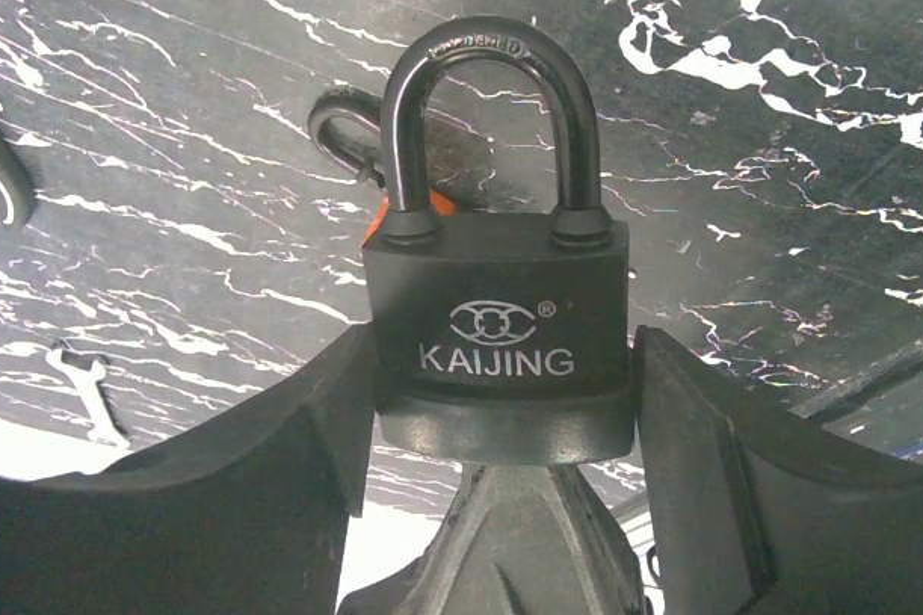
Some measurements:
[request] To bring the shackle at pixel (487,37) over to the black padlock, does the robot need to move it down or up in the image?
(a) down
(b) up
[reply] a
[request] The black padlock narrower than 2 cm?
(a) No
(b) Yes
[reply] a
